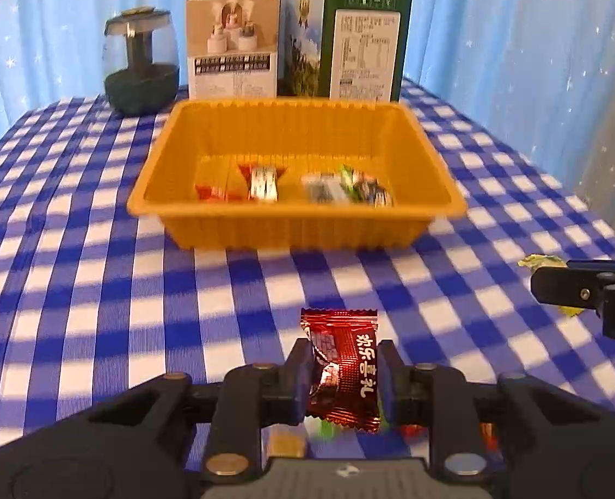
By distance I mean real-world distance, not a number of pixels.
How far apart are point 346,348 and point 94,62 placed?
0.954 metres

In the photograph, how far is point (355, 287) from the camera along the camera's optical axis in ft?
1.071

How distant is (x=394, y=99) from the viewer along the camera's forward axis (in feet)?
1.811

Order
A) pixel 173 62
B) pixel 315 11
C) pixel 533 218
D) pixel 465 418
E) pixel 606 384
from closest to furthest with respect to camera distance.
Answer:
pixel 465 418
pixel 606 384
pixel 533 218
pixel 315 11
pixel 173 62

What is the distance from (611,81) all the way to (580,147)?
224mm

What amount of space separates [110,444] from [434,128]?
59.6 centimetres

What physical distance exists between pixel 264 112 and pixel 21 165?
362 millimetres

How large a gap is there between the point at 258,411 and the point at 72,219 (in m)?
0.385

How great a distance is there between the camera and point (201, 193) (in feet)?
1.229

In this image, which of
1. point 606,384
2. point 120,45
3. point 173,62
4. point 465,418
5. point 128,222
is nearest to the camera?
point 465,418

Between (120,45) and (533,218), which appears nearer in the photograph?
(533,218)

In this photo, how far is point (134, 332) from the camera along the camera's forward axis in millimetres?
281

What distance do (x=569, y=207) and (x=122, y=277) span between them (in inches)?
19.81

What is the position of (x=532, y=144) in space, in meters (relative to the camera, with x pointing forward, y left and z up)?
(0.896, -0.568, 0.270)

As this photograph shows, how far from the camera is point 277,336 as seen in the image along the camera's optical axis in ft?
0.944

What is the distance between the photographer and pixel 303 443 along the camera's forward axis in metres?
0.216

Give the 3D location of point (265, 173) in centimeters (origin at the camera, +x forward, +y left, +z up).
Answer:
(37.2, 3.9, 7.0)

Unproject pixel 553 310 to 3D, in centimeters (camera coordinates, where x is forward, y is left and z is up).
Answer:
(30.7, -21.5, -5.5)

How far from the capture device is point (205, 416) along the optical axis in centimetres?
9.1

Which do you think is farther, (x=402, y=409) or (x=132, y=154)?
(x=132, y=154)

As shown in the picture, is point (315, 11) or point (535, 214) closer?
point (535, 214)

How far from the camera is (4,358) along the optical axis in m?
0.247

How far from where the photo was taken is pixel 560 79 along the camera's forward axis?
0.774m
